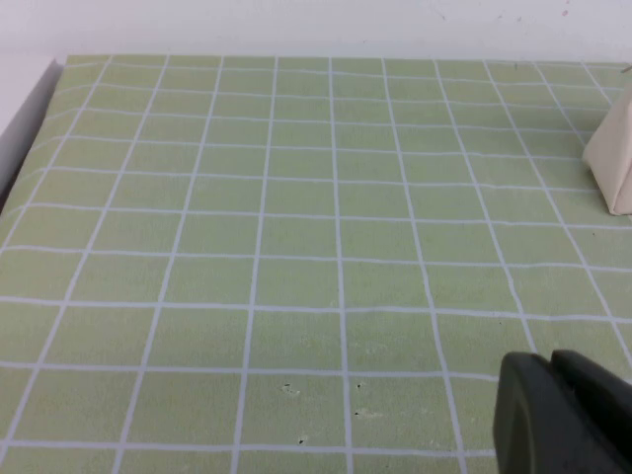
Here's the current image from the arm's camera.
How far off is the case at pixel (614, 159) from the spot at pixel (379, 325) (m)? Tell me briefly.
Just about 0.211 m.
If I'm looking through this camera, how far away is the case at pixel (614, 159) (m)? Tell me briefly.
Somewhere near 0.411 m.
Work out how far the spot at pixel (395, 147) is from the camera's viewpoint. In m, please. Tell me briefly.
I'd say 0.485 m.
